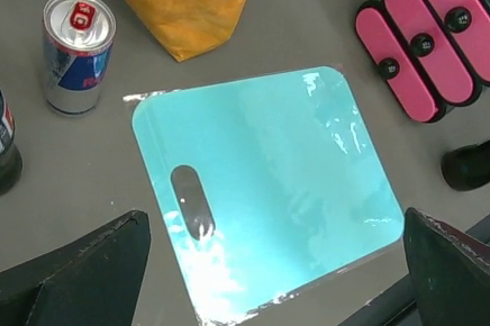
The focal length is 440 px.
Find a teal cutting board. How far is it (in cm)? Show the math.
Position in the image: (274, 151)
Edges: (236, 81), (306, 283)
Apparent size = √((306 − 236)² + (283 − 81)²) = 214 px
Real size ≈ 25.2 cm
Depth = focal length × real size ÷ apparent size = 440 × 25.2 ÷ 214 = 51.8 cm
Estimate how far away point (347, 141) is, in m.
0.585
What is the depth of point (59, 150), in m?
0.424
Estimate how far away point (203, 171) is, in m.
0.484
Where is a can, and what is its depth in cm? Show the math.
Position in the image: (80, 24)
Edges: (44, 53), (109, 53)
Apparent size = 109 − 44 = 65 px
Real size ≈ 5.0 cm
Depth = focal length × real size ÷ apparent size = 440 × 5.0 ÷ 65 = 33.8 cm
